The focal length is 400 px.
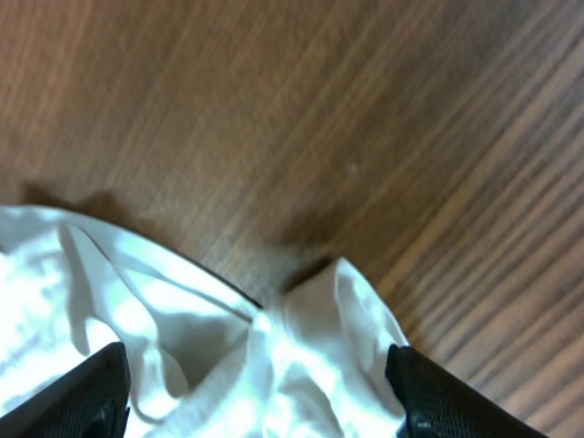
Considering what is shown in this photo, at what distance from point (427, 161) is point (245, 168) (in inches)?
2.05

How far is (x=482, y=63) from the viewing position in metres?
0.101

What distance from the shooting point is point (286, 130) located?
115mm

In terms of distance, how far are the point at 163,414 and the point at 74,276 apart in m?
0.051

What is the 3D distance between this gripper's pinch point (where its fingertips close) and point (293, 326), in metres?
0.016

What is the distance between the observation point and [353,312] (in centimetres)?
10.8

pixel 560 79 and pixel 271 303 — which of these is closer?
pixel 560 79

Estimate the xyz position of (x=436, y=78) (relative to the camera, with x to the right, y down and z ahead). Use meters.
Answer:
(0.037, -0.036, 0.104)

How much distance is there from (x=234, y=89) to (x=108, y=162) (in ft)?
0.166

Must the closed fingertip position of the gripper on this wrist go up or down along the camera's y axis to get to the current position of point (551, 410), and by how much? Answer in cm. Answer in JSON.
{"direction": "down", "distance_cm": 2.2}

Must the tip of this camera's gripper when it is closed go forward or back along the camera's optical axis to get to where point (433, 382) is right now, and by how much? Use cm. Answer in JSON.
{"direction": "back", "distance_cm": 2.0}

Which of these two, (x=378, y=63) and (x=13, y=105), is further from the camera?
(x=13, y=105)

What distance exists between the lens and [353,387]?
9.7 centimetres

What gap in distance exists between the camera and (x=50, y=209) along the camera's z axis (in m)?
0.134

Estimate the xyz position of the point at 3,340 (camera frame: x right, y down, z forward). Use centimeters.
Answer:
(-8.9, 3.7, 11.5)

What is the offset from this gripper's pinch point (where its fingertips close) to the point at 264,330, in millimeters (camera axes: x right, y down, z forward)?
(-2, -2, 21)

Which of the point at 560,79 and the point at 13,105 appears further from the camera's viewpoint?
the point at 13,105

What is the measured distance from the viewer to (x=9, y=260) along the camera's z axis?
0.121 m

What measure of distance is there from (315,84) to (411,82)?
0.025 meters

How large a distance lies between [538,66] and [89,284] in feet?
0.468

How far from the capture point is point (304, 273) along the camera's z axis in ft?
0.409

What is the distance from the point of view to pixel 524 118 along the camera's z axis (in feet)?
0.336

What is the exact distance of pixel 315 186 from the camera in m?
0.117

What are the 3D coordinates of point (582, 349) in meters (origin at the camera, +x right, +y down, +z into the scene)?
(0.080, 0.036, 0.114)

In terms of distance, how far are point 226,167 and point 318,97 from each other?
34 millimetres
